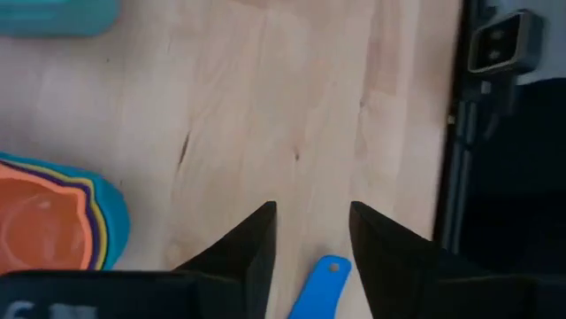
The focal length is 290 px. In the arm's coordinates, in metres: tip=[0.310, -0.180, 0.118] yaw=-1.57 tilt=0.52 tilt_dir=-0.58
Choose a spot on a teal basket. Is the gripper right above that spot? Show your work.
Teal basket: pixel (32, 18)
Where the gripper would land: (251, 198)
Gap right in the picture ≈ -0.134 m
Gap up in the picture ≈ 0.106 m
Picture right, in the arm's axes = (cos(yaw), sin(yaw)) = (cos(-1.57), sin(-1.57)) = (0.001, -1.000)
Picture up, in the arm's axes = (-sin(yaw), cos(yaw)) = (1.000, 0.001)
Move = gap right × picture right + gap up × picture up = -0.134 × (0.001, -1.000) + 0.106 × (1.000, 0.001) = (0.106, 0.134) m
New position = tip + move = (0.310, -0.180) + (0.106, 0.134) = (0.416, -0.046) m
Distance to move = √(0.106² + 0.134²) = 0.171 m
Lined up (within 0.02 m)? 0.171 ≥ 0.02, so no
